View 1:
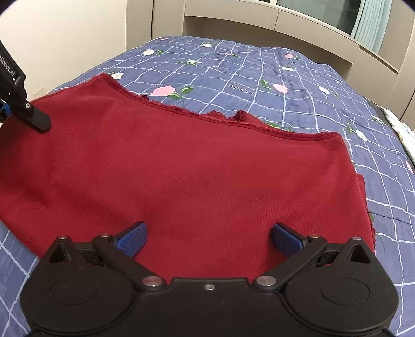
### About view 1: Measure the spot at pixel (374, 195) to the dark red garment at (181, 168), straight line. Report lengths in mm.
roughly 279 mm

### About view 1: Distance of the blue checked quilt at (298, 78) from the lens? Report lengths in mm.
roughly 529 mm

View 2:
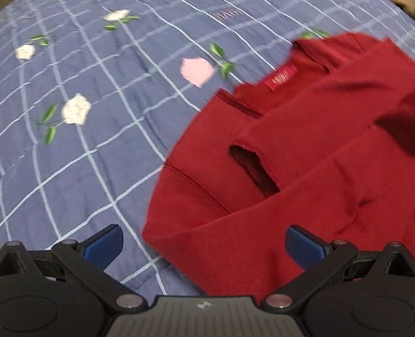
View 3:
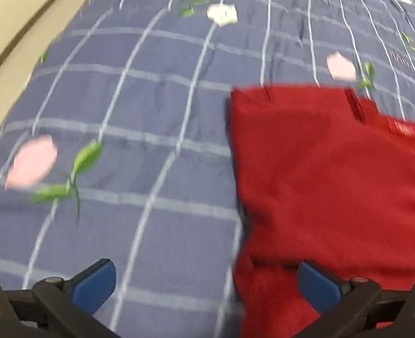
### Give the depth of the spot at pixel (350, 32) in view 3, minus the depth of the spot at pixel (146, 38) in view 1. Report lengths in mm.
-897 mm

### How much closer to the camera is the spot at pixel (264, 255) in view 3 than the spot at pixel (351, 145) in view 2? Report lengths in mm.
54 mm

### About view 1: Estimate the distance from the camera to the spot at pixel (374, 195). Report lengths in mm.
roughly 214 mm

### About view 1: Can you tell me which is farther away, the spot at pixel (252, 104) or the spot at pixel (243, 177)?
the spot at pixel (252, 104)

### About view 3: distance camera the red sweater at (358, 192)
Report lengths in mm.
roughly 237 mm

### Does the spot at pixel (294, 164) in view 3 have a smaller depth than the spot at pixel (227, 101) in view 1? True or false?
true

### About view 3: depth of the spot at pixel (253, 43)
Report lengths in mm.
roughly 340 mm

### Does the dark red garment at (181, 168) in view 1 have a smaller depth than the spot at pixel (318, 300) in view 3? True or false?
false

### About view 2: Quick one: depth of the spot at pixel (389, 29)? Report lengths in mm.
roughly 374 mm

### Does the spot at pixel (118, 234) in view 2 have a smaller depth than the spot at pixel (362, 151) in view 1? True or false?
true

